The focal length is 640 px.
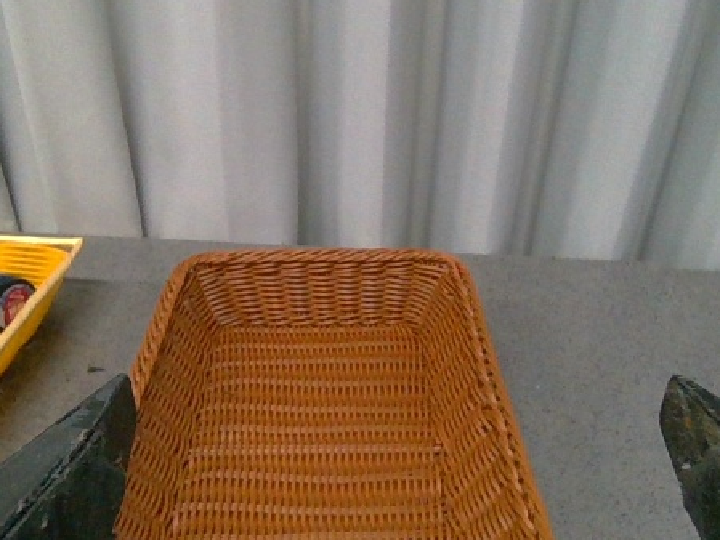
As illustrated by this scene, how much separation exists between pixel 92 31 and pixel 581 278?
0.54 m

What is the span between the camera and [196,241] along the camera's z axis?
2.332 ft

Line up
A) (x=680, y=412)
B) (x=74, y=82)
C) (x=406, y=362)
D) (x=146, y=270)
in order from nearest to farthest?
(x=680, y=412), (x=406, y=362), (x=74, y=82), (x=146, y=270)

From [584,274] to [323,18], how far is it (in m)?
0.37

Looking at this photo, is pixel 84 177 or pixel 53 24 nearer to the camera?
pixel 53 24

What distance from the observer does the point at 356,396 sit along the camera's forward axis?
0.50 meters

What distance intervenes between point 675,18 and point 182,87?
1.514 feet

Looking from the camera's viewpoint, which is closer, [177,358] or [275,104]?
[177,358]

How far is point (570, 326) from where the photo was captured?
1.961ft

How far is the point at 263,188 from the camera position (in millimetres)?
673

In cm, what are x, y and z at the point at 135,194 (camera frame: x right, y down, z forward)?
(-24.8, -8.4, 69.4)

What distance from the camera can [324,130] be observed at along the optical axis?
663 millimetres

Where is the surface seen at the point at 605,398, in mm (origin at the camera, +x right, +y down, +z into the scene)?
(194, 101, 517)

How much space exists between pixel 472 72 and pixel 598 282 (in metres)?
0.25

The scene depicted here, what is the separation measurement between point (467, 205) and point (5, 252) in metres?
0.47

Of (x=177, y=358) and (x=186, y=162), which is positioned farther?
(x=186, y=162)

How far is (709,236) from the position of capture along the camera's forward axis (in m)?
0.69

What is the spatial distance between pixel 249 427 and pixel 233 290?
0.13 m

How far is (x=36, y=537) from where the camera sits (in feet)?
0.24

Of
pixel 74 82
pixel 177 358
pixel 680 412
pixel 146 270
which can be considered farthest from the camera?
pixel 146 270

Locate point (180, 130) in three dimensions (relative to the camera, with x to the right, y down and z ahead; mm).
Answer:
(-186, -145, 648)

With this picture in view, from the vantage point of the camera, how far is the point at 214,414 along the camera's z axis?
1.555 feet

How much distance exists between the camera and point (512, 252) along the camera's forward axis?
0.73 metres
